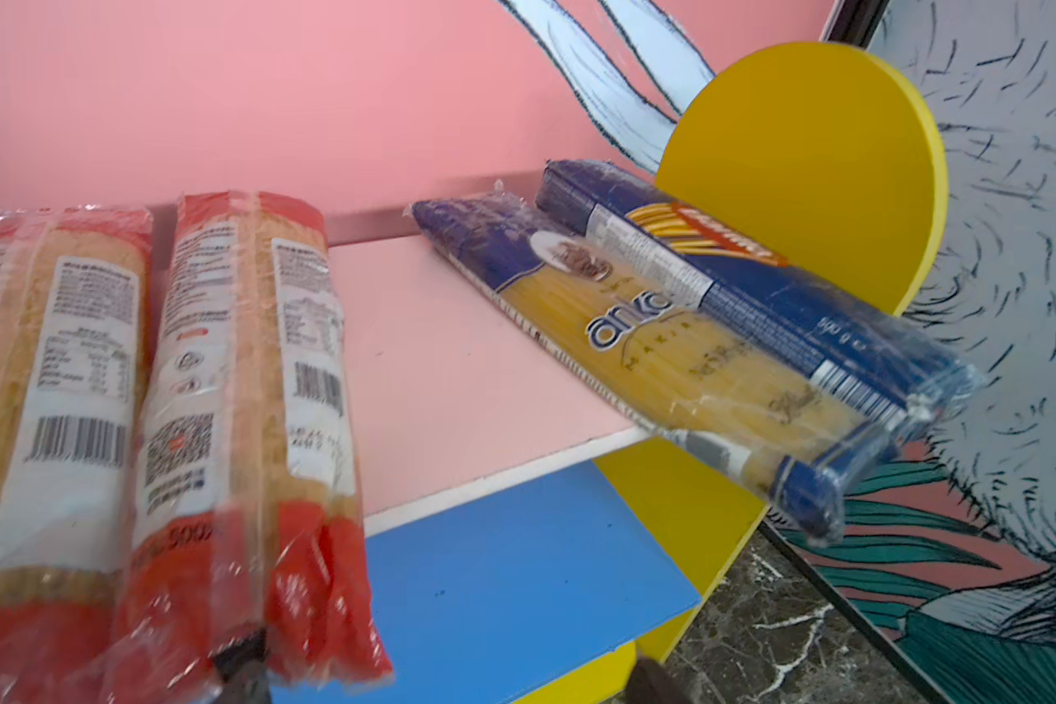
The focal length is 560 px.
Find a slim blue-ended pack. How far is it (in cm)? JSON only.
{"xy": [864, 353], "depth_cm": 26.0}
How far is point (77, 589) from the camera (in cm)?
15.8
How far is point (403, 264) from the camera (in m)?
0.352
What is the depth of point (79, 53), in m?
0.339
